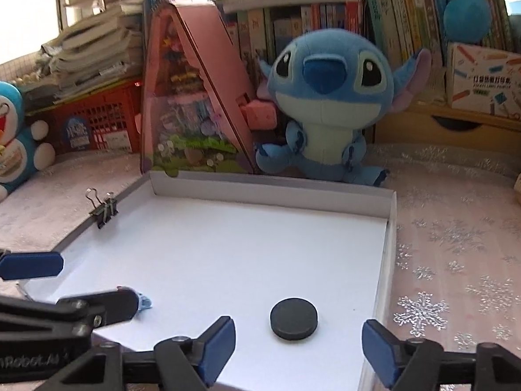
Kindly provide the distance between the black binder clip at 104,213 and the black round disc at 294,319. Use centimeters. 24.5 centimeters
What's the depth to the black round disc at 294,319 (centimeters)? 22.4 centimeters
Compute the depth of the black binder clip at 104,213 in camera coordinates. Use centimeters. 31.3 centimeters
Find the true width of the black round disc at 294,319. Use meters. 0.034 meters
